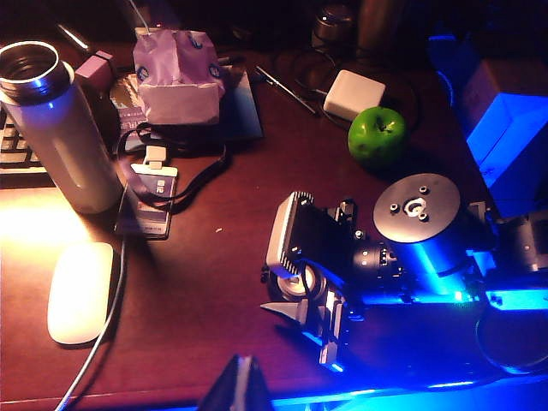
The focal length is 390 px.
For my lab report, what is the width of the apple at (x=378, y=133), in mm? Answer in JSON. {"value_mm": 75}
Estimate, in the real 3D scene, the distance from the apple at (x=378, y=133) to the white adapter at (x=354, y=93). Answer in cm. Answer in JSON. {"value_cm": 12.1}
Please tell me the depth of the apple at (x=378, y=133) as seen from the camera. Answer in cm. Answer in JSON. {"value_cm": 50.5}
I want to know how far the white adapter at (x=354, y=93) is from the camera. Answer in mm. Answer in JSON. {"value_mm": 597}
